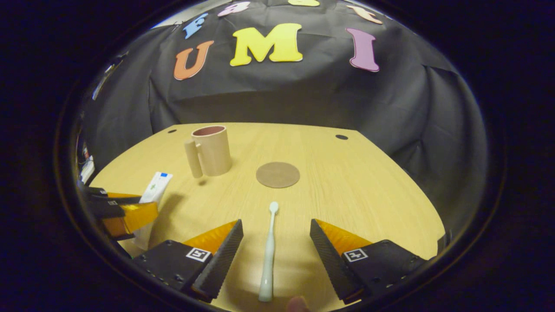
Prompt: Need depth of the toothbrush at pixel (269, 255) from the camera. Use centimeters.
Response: It's 12.3 centimeters away.

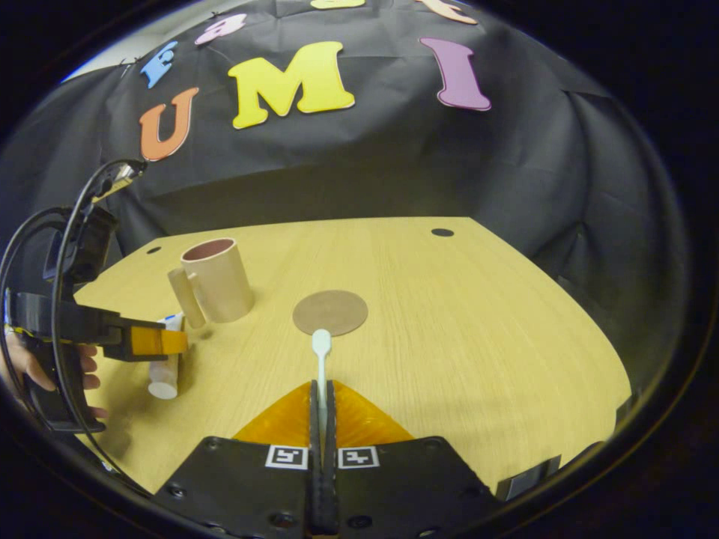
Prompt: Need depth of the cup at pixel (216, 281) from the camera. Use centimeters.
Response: It's 24.0 centimeters away.

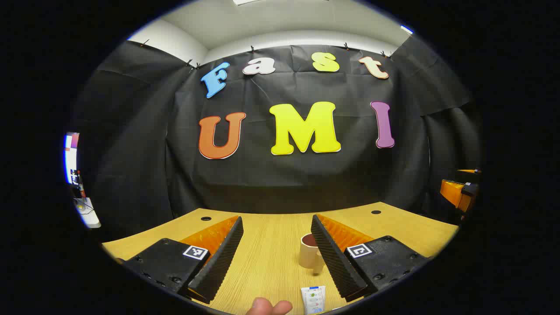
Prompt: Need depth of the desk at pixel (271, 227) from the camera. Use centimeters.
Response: It's 45.2 centimeters away.

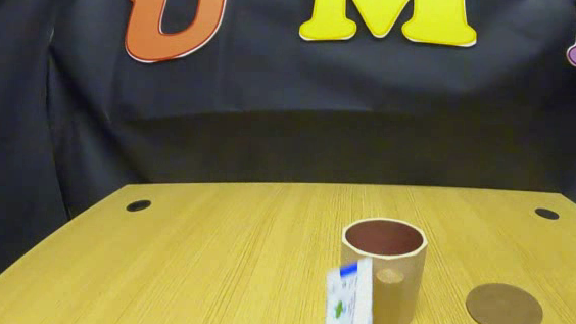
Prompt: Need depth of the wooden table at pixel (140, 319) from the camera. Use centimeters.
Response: It's 26.9 centimeters away.

